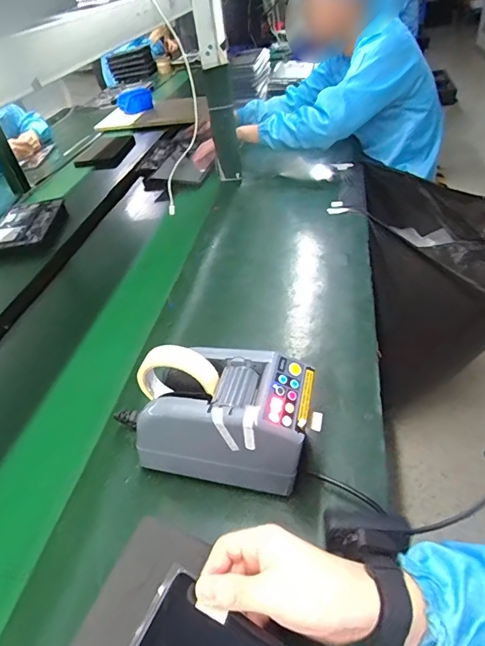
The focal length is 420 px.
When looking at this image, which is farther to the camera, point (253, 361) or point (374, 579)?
point (253, 361)

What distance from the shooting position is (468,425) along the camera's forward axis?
1.30 m

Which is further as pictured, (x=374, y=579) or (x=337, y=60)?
(x=337, y=60)

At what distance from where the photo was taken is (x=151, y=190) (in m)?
1.34

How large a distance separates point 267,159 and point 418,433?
3.150ft

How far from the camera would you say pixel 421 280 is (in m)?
1.04

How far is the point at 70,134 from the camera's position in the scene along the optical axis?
7.146 feet

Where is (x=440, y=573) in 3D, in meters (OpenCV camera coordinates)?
(0.152, 0.192, 0.322)

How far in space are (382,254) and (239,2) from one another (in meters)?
2.06

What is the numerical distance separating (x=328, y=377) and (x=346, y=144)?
96.4cm

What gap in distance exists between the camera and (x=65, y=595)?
0.45m

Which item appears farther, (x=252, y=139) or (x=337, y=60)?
(x=337, y=60)

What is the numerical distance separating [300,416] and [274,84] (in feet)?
5.20

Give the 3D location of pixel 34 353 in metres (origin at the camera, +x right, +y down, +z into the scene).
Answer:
(-0.438, 0.064, 0.885)

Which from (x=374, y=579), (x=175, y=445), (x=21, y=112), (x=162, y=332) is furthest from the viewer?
(x=21, y=112)

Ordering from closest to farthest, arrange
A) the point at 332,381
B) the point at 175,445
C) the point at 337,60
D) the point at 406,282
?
the point at 175,445
the point at 332,381
the point at 406,282
the point at 337,60

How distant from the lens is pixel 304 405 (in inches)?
18.02

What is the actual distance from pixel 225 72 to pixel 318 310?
656 millimetres

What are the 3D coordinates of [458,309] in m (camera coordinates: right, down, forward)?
(0.558, -0.035, 1.089)

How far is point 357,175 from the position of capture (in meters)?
1.15

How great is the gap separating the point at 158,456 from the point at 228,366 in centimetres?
14.2

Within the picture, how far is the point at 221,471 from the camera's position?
49.9 centimetres

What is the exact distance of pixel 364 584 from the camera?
307 mm
